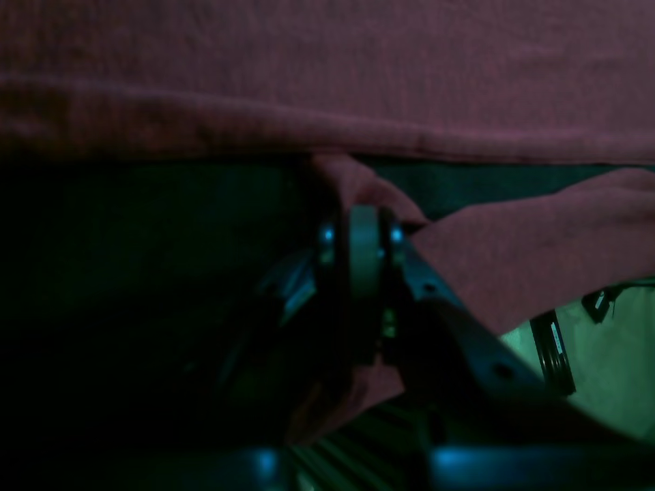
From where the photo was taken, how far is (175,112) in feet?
0.36

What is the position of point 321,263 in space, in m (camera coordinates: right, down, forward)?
(-0.001, 0.005, 0.096)

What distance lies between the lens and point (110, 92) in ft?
0.34

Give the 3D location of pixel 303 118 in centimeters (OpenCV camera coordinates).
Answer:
(-0.8, -4.2, 12.6)

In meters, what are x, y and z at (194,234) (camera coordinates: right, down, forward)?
(-0.040, -0.003, 0.115)

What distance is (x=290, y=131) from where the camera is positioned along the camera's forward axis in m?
0.12

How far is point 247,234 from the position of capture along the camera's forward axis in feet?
0.40

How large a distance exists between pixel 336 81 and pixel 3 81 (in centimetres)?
9.6

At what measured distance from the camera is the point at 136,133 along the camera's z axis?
0.11m

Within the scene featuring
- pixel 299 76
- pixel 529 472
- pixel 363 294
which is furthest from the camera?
pixel 299 76

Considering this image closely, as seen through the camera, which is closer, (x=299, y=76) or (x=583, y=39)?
(x=299, y=76)

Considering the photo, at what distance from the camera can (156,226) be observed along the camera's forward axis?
0.367ft

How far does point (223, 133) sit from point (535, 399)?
10.6 centimetres

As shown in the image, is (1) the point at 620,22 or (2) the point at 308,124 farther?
(1) the point at 620,22

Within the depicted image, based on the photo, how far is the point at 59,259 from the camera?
102 millimetres

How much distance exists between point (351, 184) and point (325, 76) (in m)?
0.05

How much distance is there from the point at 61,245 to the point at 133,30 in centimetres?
6.4

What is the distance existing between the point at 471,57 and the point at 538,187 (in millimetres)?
67

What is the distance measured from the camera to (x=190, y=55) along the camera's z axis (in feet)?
0.38

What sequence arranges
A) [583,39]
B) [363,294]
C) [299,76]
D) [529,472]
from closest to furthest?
[529,472] → [363,294] → [299,76] → [583,39]

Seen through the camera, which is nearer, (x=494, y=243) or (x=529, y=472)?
(x=529, y=472)

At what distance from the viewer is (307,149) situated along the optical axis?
0.421 ft

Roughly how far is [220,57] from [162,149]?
36 millimetres
